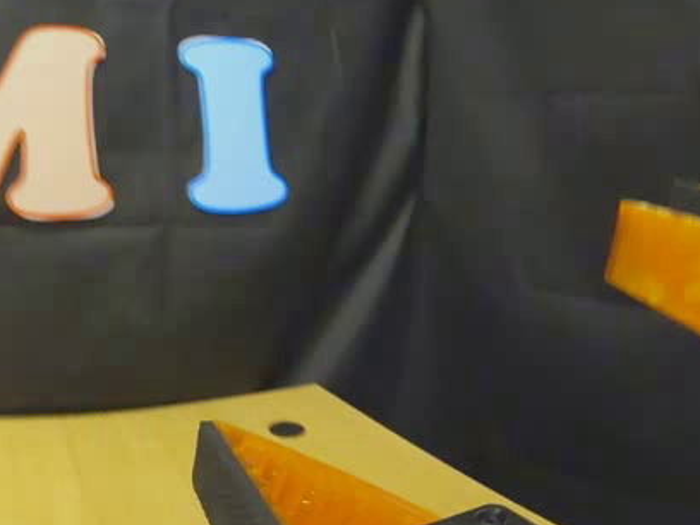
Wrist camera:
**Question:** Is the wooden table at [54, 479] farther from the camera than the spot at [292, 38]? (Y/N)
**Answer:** N.

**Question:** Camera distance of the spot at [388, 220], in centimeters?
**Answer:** ~101.2cm.

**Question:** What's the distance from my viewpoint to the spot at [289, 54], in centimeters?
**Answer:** ~88.8cm.

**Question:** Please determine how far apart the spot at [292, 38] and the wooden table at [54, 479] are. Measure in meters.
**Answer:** ~0.844m.

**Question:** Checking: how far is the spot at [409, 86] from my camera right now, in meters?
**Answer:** ~1.042m.

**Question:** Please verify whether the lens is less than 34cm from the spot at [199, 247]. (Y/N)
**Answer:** N.

